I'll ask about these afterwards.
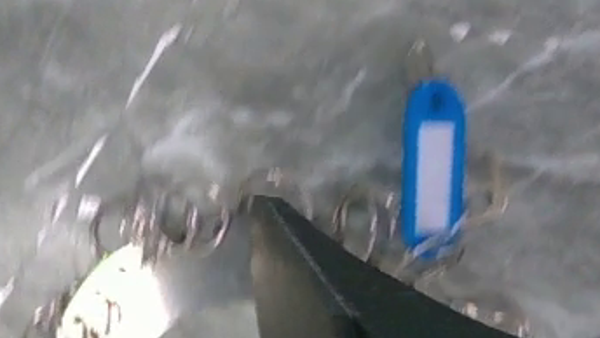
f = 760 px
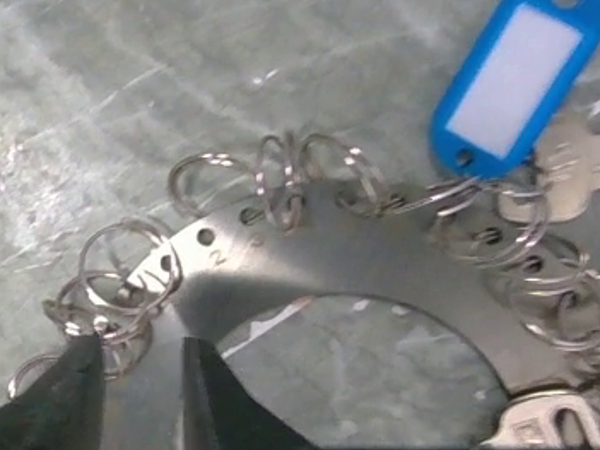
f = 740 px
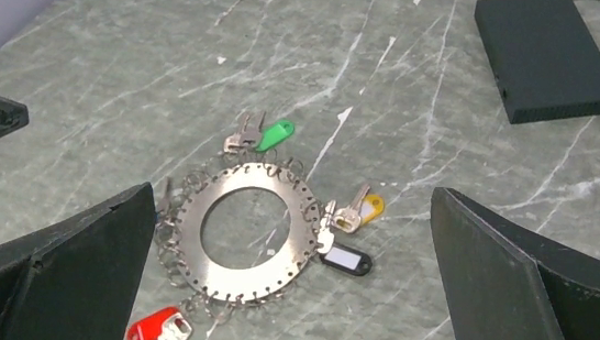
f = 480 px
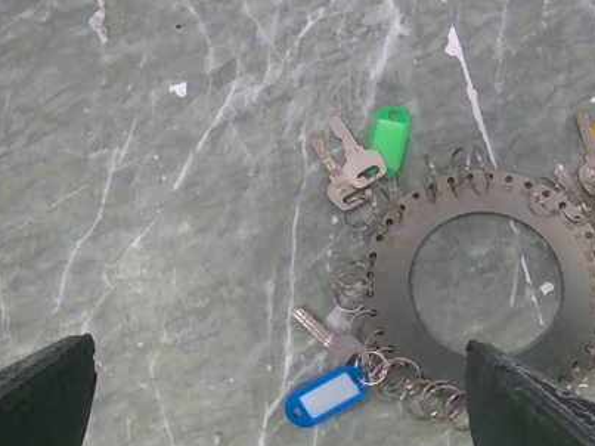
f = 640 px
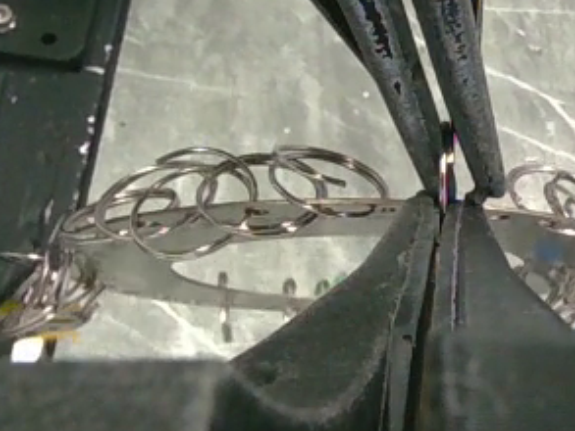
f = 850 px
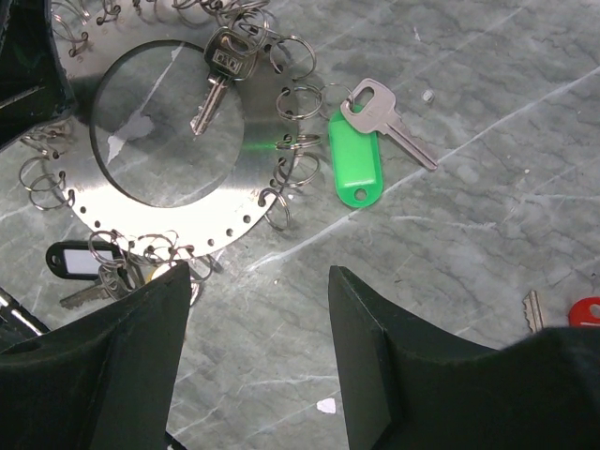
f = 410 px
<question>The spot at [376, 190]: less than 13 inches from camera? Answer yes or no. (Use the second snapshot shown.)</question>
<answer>yes</answer>
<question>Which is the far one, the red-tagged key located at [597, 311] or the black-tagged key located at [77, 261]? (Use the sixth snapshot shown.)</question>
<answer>the black-tagged key</answer>
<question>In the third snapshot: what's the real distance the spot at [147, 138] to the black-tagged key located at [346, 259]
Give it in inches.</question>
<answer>10.4 inches</answer>
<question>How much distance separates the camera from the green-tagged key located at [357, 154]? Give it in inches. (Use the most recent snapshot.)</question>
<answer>7.7 inches</answer>
